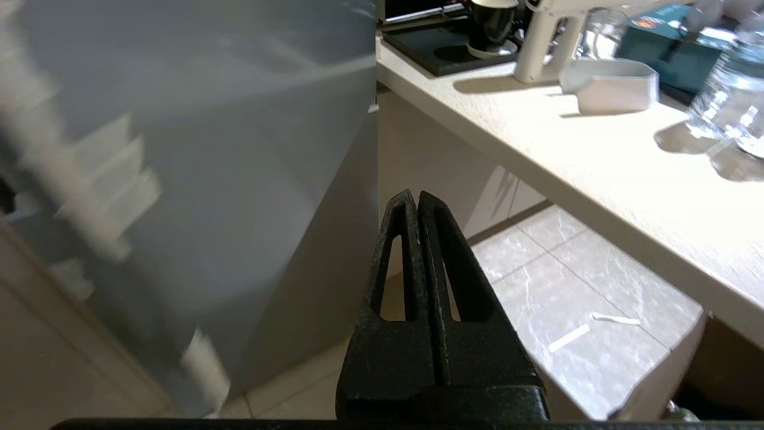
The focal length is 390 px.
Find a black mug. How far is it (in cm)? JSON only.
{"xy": [486, 42], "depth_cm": 79.0}
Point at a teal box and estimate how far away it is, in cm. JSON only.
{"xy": [651, 34], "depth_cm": 68.5}
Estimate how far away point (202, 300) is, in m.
0.821
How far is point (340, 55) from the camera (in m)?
0.669
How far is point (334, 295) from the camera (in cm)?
108.6
